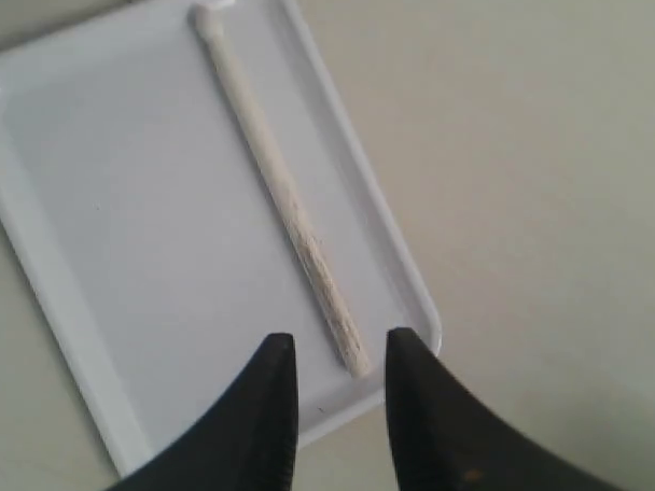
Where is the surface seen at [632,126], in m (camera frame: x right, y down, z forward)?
(0.208, -0.081, 0.359)

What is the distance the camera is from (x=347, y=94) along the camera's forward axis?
1.077ft

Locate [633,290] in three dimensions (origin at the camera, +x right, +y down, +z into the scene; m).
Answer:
(0.202, 0.029, 0.353)

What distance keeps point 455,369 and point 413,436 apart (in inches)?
9.92

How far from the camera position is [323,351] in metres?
0.320

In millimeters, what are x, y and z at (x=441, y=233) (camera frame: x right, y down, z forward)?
(72, -8, 334)

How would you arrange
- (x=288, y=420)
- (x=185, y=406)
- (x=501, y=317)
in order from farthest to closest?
(x=501, y=317), (x=185, y=406), (x=288, y=420)

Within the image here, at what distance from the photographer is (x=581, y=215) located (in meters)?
0.350

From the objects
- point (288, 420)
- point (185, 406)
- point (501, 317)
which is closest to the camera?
point (288, 420)

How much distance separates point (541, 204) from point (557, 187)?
16 mm

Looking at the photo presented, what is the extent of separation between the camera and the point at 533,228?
0.344 metres

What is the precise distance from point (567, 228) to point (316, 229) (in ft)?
0.544

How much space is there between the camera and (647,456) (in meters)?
0.348

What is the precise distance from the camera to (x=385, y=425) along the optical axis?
32.2cm

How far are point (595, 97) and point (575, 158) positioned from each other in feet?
0.149

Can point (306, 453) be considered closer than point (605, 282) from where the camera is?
Yes

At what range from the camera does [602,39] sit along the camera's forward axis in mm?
358

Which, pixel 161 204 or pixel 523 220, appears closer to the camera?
pixel 161 204

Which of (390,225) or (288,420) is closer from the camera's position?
(288,420)

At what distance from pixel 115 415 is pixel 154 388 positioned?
2.3cm

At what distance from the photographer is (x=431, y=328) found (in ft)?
1.068

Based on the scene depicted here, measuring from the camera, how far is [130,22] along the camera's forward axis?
30.3cm
